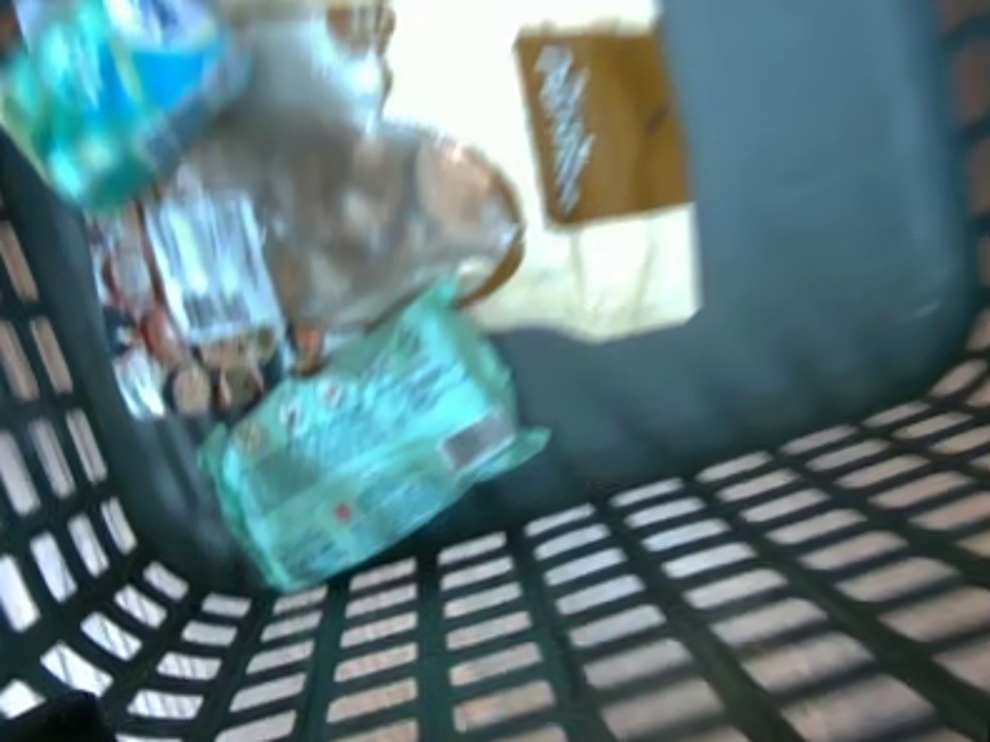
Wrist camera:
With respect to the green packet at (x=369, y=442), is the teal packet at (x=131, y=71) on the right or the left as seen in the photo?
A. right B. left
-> B.
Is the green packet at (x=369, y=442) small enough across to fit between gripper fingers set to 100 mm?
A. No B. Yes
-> B.
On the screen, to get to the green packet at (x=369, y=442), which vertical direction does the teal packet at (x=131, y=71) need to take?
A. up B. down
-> B.
